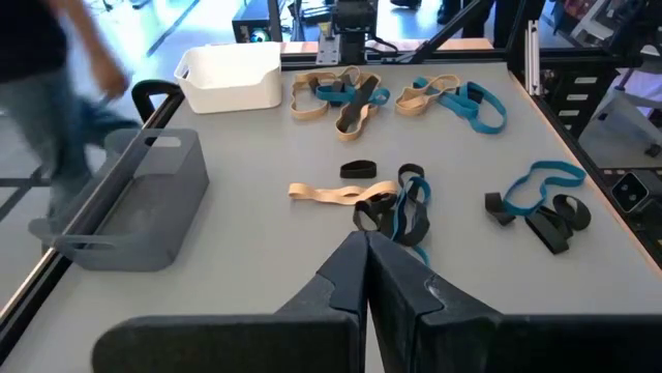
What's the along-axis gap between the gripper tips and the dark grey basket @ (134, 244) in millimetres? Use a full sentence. Ignoring sideways offset, the dark grey basket @ (134, 244) is ahead of the fingertips along the tool axis by 225 millimetres.
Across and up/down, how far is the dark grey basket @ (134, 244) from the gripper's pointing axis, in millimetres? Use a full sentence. It's 229 millimetres left and 124 millimetres down in the gripper's frame.
